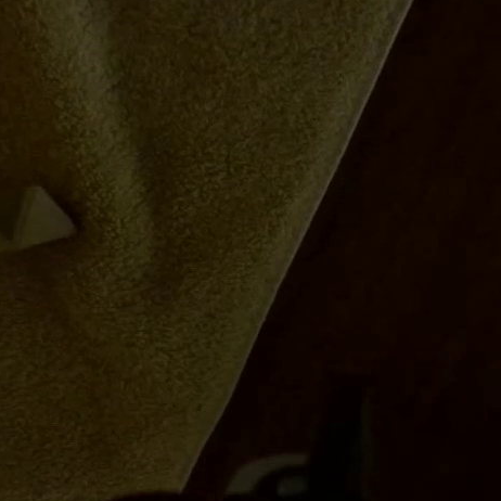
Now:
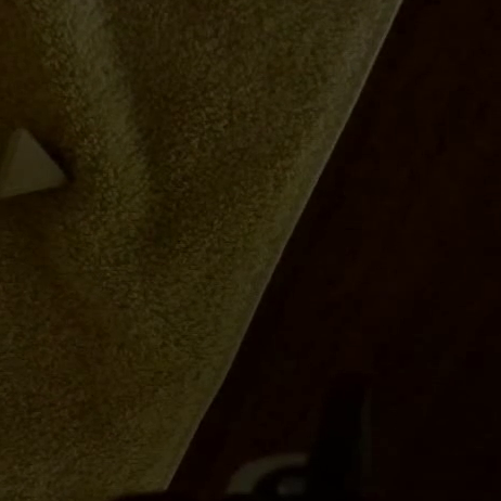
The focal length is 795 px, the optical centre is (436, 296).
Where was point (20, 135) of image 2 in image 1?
[34, 191]
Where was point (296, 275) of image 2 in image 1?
[290, 313]
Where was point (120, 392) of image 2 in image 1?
[127, 424]
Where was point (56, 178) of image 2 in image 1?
[68, 229]
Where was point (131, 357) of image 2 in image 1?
[137, 391]
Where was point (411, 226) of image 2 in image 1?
[396, 265]
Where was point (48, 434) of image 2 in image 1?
[59, 464]
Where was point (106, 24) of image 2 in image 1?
[113, 88]
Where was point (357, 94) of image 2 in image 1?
[344, 147]
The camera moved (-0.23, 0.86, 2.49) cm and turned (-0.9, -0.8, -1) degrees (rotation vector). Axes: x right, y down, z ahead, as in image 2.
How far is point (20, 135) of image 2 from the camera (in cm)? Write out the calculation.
In image 1: (34, 191)
Lens distortion: small
Corrected for the turn = (34, 191) rotated by (0.9, 0.8, 1) degrees = (49, 172)
Shift in y = 172 − 135 = 37 px
Pixels from centre = 172 − 296 = -124 px
Depth = (focal length × move down − pixels from centre × move ahead) ÷ shift = (795 × 0.86 − (-124) × 2.49) ÷ 37 = (683.7 − (-308.76)) ÷ 37 = 992.46 ÷ 37 = 26.8 cm
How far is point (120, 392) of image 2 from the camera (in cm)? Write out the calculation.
In image 1: (127, 424)
Lens distortion: small
Corrected for the turn = (127, 424) rotated by (0.9, 0.8, 1) degrees = (138, 405)
Shift in x = 138 − 120 = 18 px
Pixels from centre = 138 − 436 = -298 px
Depth = (focal length × move right − pixels from centre × move ahead) ÷ shift = (795 × (-0.23) − (-298) × 2.49) ÷ 18 = (-182.85 − (-742.02)) ÷ 18 = 559.17 ÷ 18 = 31.1 cm
